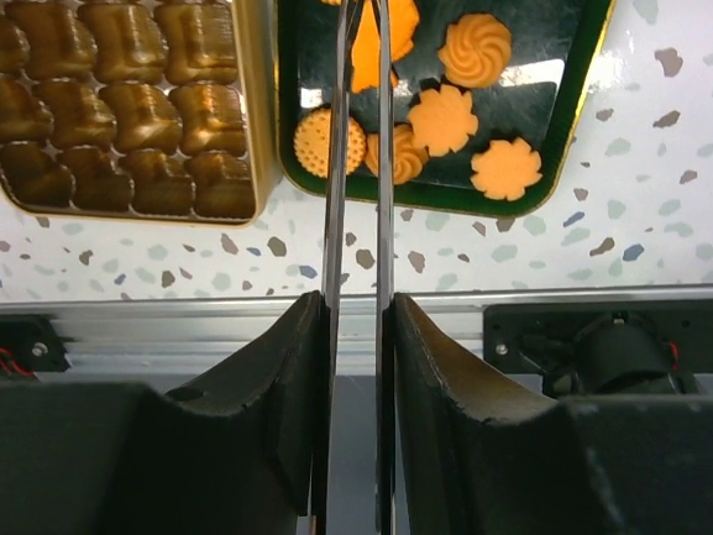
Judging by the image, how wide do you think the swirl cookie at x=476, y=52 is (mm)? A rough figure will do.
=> Approx. 41 millimetres
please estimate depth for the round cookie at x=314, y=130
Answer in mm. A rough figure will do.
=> Approx. 315 millimetres
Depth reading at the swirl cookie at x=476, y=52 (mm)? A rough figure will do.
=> Approx. 277 millimetres
